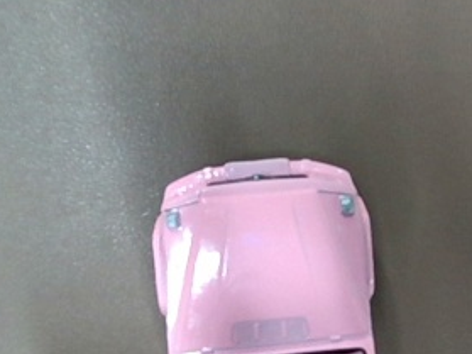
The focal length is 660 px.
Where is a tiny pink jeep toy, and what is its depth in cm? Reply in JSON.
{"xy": [261, 241], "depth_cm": 14.5}
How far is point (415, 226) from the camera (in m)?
0.177
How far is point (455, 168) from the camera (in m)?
0.177
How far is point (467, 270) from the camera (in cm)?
18.0
